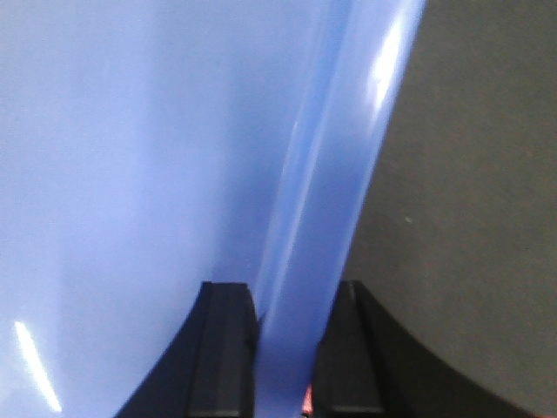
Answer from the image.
Where along the depth axis is the tray seen at [130, 174], counting from the camera (cm)? No need to be exact.
15
Where along the depth axis is point [95, 48], counting from the camera (cm)? No need to be exact.
15
Where along the depth axis is point [19, 154], counting from the camera (cm)? No need to be exact.
15
Where along the depth axis is point [77, 329], counting from the camera (cm)? No need to be exact.
17
Where along the depth axis is point [447, 41], counting from the camera (cm)? No need to be exact.
39
